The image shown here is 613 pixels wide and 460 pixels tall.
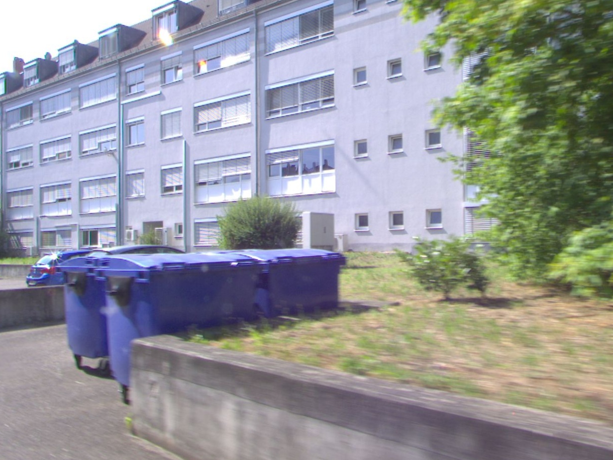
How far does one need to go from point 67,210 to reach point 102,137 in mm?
6234

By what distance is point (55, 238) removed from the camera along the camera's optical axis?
3986cm

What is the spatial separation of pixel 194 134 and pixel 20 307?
1929 cm

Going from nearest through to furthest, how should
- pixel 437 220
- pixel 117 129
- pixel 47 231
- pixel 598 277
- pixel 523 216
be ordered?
pixel 598 277
pixel 523 216
pixel 437 220
pixel 117 129
pixel 47 231

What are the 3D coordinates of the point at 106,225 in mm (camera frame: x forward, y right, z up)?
(33223, -12715, 280)

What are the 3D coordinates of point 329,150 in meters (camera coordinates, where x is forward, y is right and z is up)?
(26.33, 1.29, 4.09)

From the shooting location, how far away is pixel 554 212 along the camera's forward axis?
18.1 ft

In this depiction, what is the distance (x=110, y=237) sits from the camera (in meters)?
33.0

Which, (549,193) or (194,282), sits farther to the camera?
(549,193)

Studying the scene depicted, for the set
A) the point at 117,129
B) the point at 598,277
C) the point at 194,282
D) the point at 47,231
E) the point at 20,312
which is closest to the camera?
the point at 598,277

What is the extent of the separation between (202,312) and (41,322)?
270 inches

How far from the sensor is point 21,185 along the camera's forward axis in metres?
40.3

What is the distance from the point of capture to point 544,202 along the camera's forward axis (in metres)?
5.71

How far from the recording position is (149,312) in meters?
4.25

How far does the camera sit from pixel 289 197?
23759 mm

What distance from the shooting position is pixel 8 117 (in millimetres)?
41839

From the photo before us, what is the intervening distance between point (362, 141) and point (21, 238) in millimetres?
30885

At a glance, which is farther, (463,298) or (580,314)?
(463,298)

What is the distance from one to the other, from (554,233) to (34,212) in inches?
1603

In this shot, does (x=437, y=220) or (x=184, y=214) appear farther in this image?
(x=184, y=214)

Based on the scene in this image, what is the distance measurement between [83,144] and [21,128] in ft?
28.7

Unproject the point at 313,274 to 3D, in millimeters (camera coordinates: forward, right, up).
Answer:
(5534, 90, -482)

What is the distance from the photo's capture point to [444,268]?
19.5 feet
